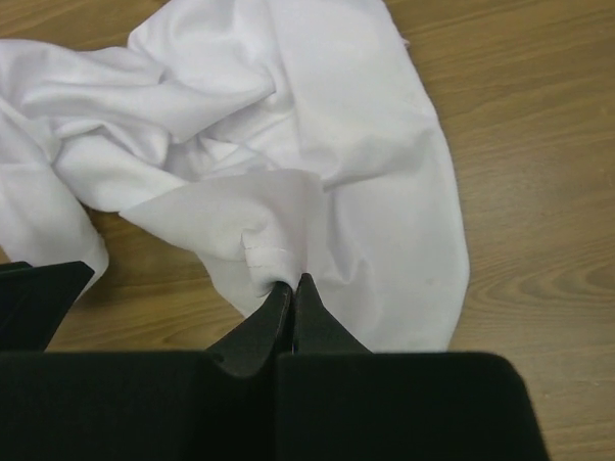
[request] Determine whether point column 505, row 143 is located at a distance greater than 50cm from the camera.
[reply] no
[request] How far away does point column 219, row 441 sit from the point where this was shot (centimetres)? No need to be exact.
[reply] Maybe 4cm.
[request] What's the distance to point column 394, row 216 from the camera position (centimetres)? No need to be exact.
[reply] Roughly 28cm.
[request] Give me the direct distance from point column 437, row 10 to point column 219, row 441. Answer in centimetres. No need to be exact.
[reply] Around 32cm.
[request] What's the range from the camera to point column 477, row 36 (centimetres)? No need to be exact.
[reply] The depth is 28cm.
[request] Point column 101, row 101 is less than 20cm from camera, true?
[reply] no
